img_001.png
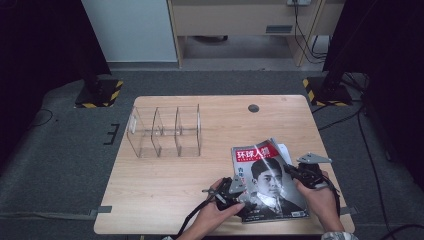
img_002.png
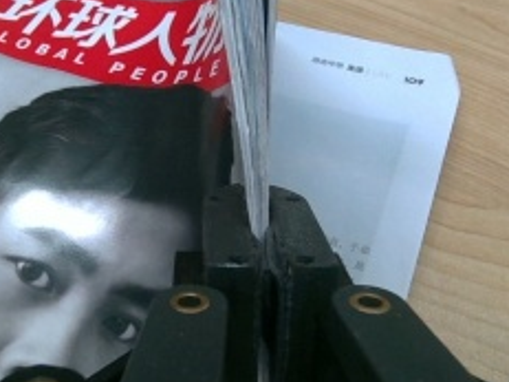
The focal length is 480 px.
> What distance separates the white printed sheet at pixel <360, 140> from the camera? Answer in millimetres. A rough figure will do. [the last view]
I'd say 176mm.
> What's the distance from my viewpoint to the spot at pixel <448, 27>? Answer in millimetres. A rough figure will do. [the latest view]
It's 208mm away.
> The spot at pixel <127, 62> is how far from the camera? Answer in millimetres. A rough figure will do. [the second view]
Roughly 189mm.
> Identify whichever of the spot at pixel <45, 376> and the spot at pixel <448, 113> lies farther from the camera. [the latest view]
Farther: the spot at pixel <448, 113>
